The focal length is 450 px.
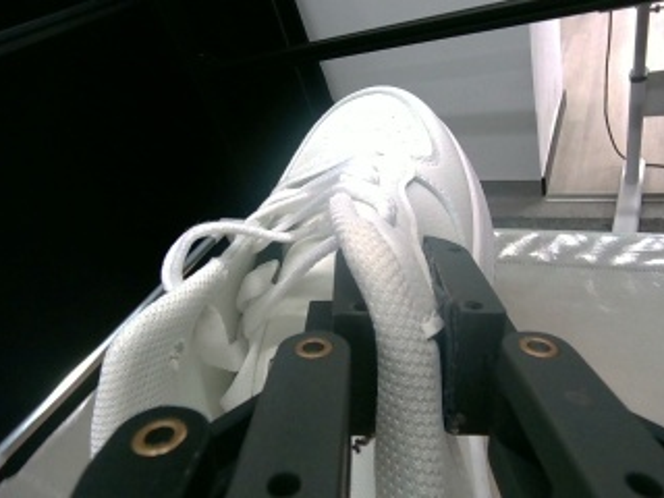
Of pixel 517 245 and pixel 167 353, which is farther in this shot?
pixel 517 245

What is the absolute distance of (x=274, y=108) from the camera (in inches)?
53.56

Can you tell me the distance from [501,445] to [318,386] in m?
0.03

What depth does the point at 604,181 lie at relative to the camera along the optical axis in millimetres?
1579

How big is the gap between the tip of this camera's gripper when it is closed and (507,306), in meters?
0.17

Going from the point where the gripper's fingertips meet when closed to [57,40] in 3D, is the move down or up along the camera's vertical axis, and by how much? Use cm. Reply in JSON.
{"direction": "up", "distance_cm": 45.7}

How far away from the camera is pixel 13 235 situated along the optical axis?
970 mm

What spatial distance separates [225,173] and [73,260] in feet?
1.66

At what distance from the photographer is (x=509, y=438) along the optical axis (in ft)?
0.23

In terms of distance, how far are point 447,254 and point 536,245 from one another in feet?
0.65

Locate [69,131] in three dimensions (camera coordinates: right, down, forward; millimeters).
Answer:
(-587, -264, 1045)

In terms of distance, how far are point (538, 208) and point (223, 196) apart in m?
1.11

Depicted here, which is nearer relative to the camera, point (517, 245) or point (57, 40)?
point (517, 245)

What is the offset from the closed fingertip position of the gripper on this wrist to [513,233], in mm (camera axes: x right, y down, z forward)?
(104, -17, 178)

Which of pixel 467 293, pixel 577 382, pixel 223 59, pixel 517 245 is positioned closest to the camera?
pixel 577 382

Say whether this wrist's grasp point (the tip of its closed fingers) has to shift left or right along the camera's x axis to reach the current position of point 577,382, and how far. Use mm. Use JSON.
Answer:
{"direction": "right", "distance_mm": 19}

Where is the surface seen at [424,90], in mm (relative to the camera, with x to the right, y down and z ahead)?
(328, -560, 1571)

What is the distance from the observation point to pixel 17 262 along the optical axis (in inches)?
38.60

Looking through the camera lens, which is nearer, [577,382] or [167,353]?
[577,382]

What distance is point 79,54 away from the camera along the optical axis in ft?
3.44

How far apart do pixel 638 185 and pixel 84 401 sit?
1693 mm

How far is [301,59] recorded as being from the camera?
1072mm

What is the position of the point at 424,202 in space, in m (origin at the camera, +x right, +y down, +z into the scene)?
(0.029, -0.015, 0.140)

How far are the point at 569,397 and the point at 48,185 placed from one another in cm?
117.0

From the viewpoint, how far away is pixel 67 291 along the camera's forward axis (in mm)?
1066

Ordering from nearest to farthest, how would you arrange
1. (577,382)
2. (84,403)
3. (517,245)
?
(577,382), (517,245), (84,403)

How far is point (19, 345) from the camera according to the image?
0.99m
